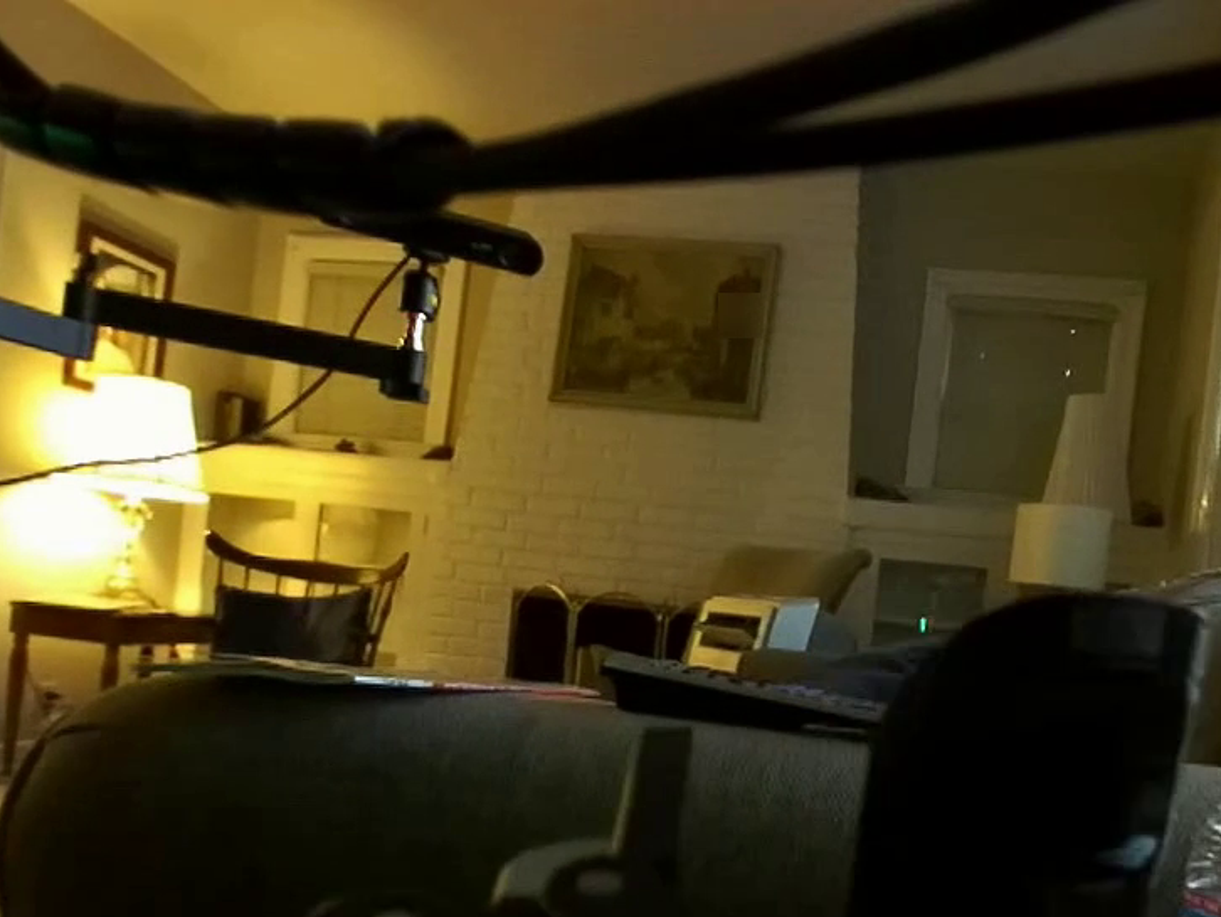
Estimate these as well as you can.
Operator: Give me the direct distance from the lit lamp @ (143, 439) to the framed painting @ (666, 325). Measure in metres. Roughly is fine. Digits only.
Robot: 1.9
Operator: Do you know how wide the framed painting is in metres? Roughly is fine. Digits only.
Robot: 0.7
